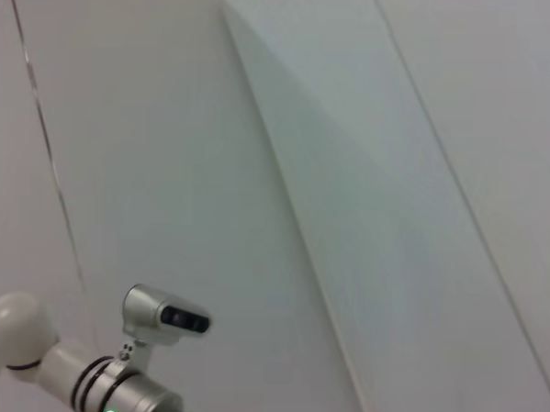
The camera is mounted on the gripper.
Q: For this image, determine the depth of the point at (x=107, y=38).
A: around 101.4 centimeters
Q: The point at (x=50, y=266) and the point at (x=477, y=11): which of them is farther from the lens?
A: the point at (x=50, y=266)
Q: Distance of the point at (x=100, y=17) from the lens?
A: around 102.6 centimeters
